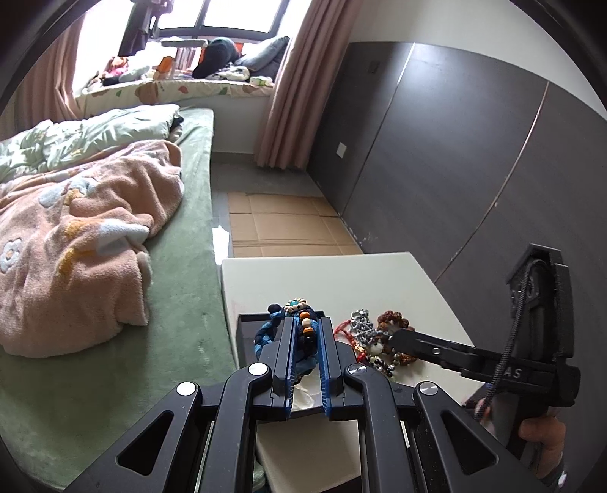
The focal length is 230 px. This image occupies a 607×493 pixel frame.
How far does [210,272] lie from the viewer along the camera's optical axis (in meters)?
0.346

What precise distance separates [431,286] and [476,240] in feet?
1.285

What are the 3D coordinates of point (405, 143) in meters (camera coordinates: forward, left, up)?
(0.914, -0.466, 0.561)

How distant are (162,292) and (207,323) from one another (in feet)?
0.271

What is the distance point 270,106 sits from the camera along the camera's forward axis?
4.306 feet

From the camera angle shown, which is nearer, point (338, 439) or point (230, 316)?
point (338, 439)

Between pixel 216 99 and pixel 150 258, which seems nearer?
pixel 150 258

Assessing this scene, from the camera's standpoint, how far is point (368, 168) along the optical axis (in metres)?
1.173

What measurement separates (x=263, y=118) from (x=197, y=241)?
1462 millimetres

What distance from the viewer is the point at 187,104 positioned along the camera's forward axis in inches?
46.07

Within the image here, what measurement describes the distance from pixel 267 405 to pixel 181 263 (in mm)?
335

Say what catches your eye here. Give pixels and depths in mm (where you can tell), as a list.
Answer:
- dark panelled wall (474,152): 608 mm
- pink blanket (76,235)
- blue braided bracelet (300,334)

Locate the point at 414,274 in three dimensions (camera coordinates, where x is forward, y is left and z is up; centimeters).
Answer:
(48.8, -24.6, -2.5)

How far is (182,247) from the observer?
1.182 feet

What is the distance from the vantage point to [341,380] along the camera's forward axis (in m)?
0.073

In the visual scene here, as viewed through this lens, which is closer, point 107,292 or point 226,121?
point 107,292

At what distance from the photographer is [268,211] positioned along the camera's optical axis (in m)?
1.311

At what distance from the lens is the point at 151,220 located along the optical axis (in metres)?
0.331
